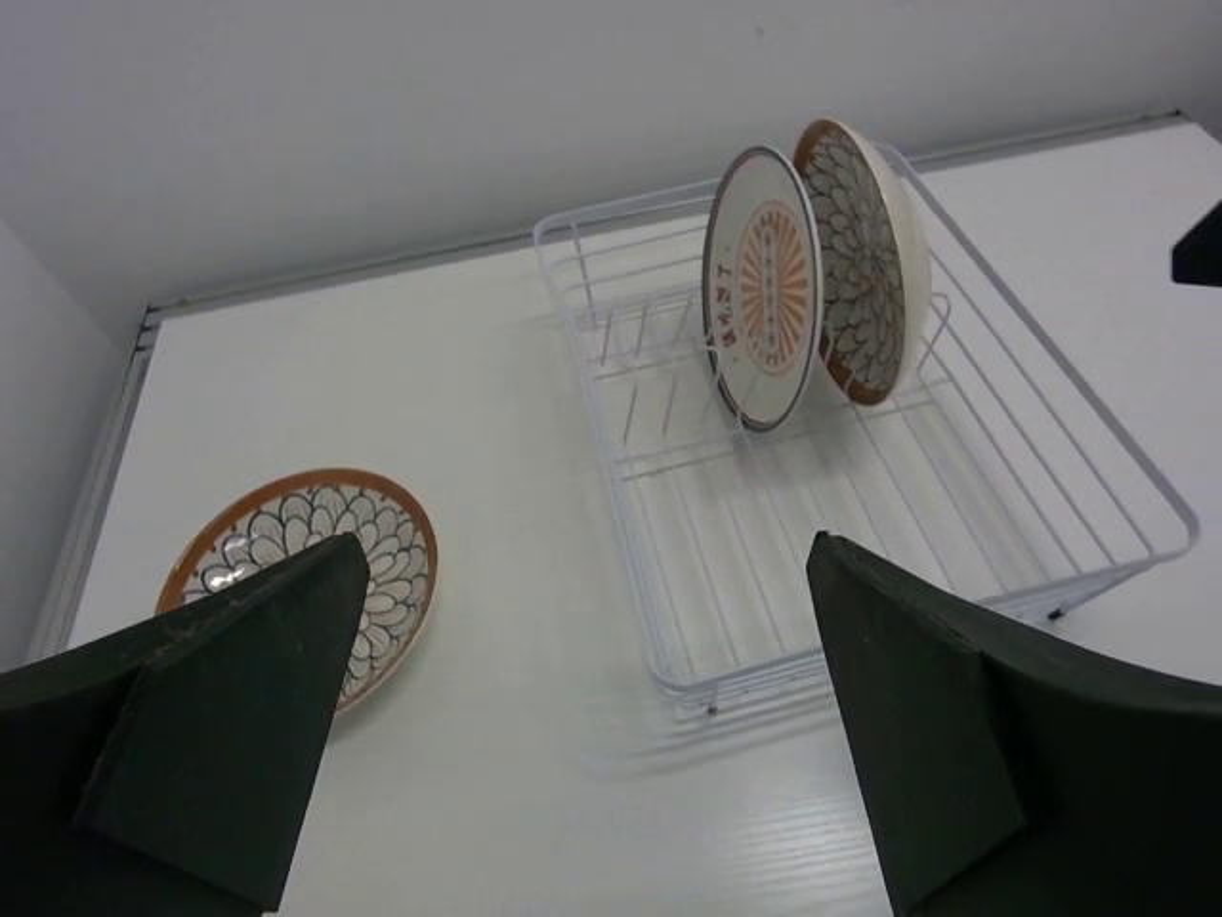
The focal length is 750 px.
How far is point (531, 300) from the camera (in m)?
0.72
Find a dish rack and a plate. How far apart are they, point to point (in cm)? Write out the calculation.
Dish rack: pixel (995, 478), depth ≈ 55.4 cm
Plate: pixel (760, 297), depth ≈ 55.4 cm
Gap across the image ≈ 22.1 cm
Depth gap = 55.4 - 55.4 = 0.0 cm
Straight-line distance = √(gap across the image² + depth gap²) = √(22.1² + 0.0²) = 22.1 cm
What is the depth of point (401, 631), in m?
0.51
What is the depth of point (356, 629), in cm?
14.1
